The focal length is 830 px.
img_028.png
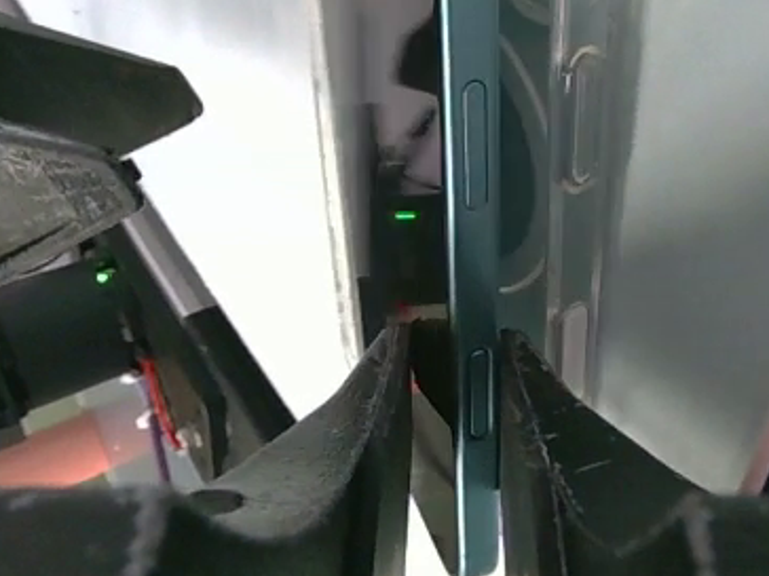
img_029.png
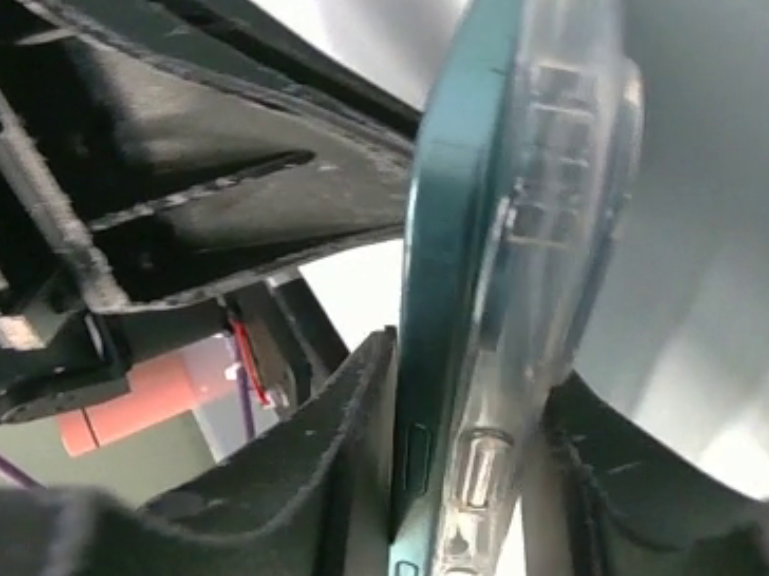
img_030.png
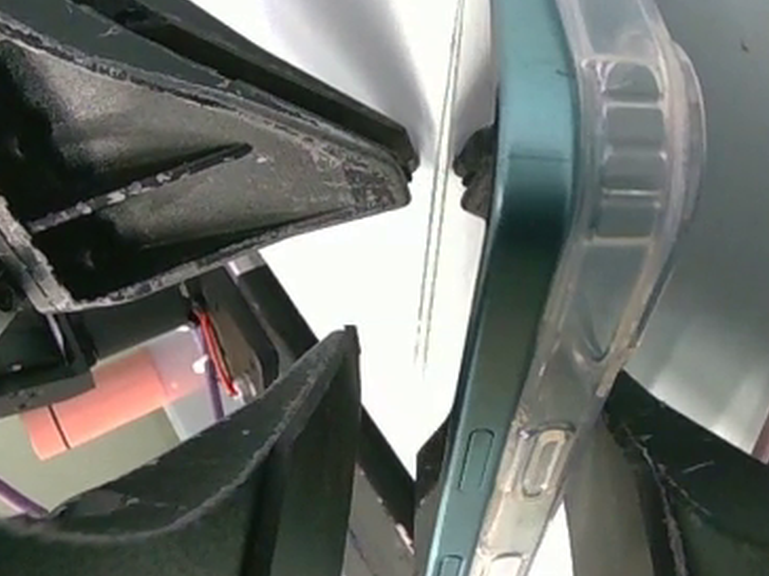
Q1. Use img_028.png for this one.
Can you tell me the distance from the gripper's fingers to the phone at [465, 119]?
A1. About 48 millimeters.

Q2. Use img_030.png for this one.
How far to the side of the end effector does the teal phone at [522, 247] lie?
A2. Estimate: 7 millimeters to the right.

